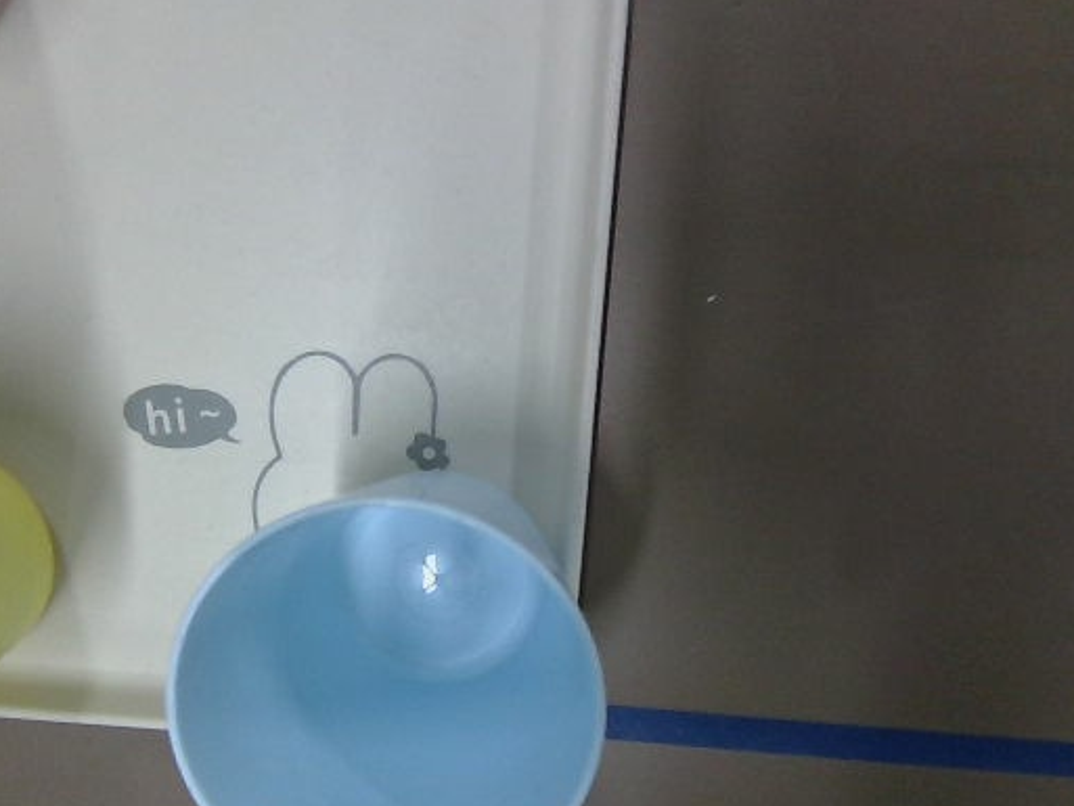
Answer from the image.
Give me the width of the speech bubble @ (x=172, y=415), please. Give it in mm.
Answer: 15 mm
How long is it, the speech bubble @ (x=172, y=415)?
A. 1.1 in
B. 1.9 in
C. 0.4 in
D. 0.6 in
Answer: A. 1.1 in
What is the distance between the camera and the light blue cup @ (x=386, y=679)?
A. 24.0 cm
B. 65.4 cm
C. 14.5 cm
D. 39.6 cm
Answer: A. 24.0 cm
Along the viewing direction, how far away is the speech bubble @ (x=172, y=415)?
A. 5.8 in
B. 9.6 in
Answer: B. 9.6 in
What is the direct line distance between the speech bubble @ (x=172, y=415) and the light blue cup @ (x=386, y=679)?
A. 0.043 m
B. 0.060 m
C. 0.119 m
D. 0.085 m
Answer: D. 0.085 m
